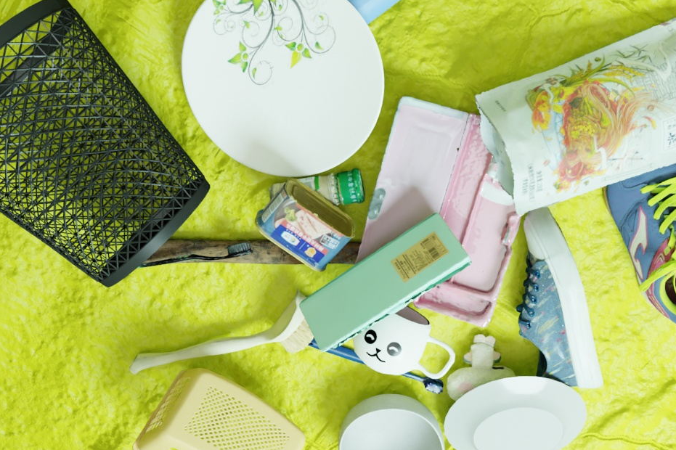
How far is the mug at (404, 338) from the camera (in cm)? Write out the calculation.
Edge pixels: (353, 349), (453, 349)
Actual size across the line of sight ≈ 11.8 cm
Size in the image = 453 - 353 = 100 px
Focal length ≈ 670 px
Distance from the camera = focal length · actual size / size in the image = 670 · 11.8 / 100 = 79.1 cm
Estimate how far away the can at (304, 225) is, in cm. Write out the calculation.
Edge pixels: (271, 199), (340, 251)
Actual size across the line of sight ≈ 9.8 cm
Size in the image = √((340 - 271)² + (251 - 199)²) = 86 px
Distance from the camera = focal length · actual size / size in the image = 670 · 9.8 / 86 = 76.3 cm
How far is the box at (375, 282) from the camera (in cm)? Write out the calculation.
Edge pixels: (310, 330), (455, 237)
Actual size across the line of sight ≈ 18.5 cm
Size in the image = √((455 - 310)² + (330 - 237)²) = 172 px
Distance from the camera = focal length · actual size / size in the image = 670 · 18.5 / 172 = 72.1 cm
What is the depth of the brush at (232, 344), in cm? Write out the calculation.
Edge pixels: (129, 368), (304, 298)
Actual size across the line of sight ≈ 23.8 cm
Size in the image = √((304 - 129)² + (368 - 298)²) = 188 px
Distance from the camera = focal length · actual size / size in the image = 670 · 23.8 / 188 = 84.8 cm
